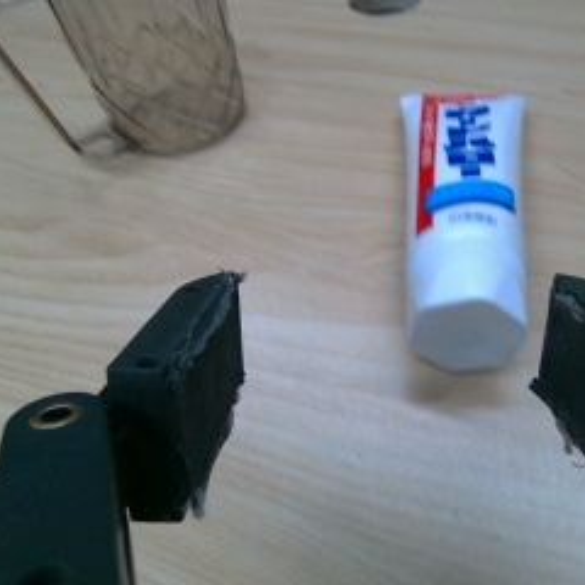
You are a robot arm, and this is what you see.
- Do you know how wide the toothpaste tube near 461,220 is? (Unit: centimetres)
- Approx. 3.7 cm
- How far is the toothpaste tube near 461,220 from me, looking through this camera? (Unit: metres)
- Approx. 0.169 m
